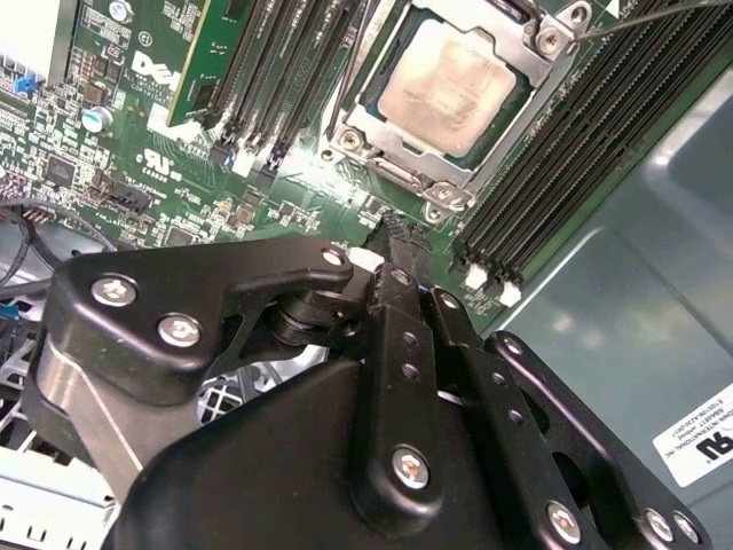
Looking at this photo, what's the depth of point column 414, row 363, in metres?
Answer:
That's 0.086 m.
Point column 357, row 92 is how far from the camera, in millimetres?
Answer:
Somewhere near 180 mm.
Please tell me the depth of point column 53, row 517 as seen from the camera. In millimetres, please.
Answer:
I'd say 211 mm.
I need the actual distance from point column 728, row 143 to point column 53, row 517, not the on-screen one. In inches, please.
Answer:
I get 12.9 in.
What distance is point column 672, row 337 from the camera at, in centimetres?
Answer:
Point column 672, row 337 sits about 14.9 cm away.
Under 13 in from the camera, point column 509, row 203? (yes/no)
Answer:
yes
